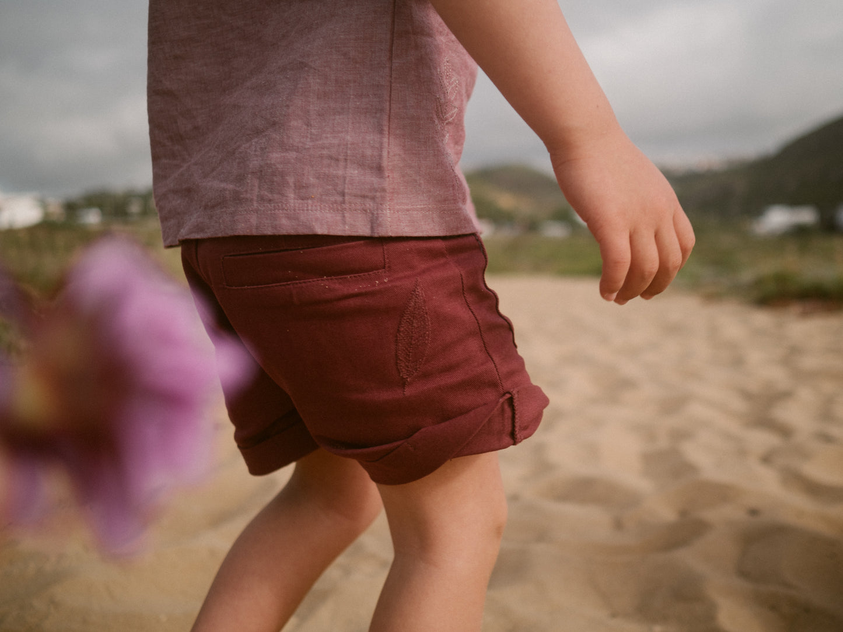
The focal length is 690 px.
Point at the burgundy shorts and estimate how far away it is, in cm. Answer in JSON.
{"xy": [366, 349], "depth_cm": 49.4}
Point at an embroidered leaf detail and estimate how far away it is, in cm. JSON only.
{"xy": [413, 334], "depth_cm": 49.5}
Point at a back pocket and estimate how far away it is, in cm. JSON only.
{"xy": [303, 263], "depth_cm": 48.7}
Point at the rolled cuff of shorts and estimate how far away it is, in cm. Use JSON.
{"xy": [454, 438], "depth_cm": 49.8}
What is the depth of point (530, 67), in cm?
47.7
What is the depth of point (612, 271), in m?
0.506
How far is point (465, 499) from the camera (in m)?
0.543
